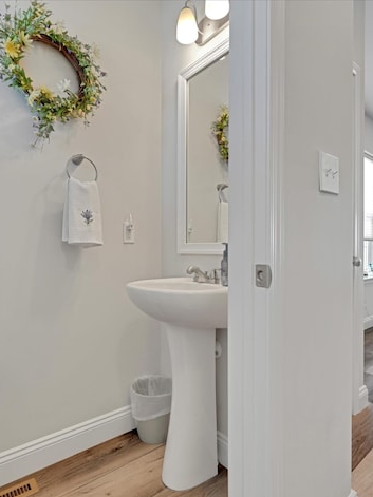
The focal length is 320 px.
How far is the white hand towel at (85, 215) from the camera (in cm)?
149.1
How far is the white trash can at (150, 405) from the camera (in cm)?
163.9
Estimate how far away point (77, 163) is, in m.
1.561
